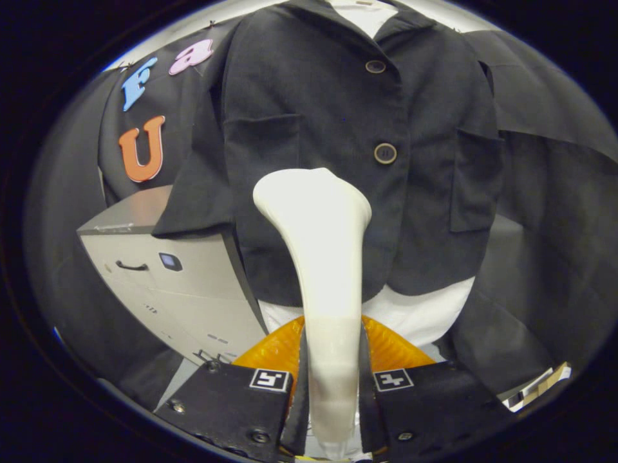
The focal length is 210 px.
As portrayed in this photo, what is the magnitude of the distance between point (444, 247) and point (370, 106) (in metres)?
0.206

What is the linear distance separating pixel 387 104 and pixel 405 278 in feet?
0.750

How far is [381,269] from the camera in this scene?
0.693ft

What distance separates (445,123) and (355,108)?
0.106 meters

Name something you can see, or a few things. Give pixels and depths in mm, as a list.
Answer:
- steamer [321,257]: 125 mm
- hanging jacket [356,128]: 175 mm

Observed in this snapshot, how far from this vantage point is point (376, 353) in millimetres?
84

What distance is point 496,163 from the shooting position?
0.167 m

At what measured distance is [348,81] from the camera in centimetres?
15.5

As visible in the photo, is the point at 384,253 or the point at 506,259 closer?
the point at 384,253

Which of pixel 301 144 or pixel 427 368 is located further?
pixel 301 144

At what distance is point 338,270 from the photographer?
12.3cm

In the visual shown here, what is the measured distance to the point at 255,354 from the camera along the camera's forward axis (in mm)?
86

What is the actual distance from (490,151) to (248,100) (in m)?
0.291

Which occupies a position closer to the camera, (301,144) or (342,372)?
(342,372)

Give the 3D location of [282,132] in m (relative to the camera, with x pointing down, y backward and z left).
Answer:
(-0.107, -0.174, 0.028)

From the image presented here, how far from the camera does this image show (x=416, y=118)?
6.57 inches

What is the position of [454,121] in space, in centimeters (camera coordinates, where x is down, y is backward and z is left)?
(-15.0, -16.1, -16.1)

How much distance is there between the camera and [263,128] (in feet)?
0.563
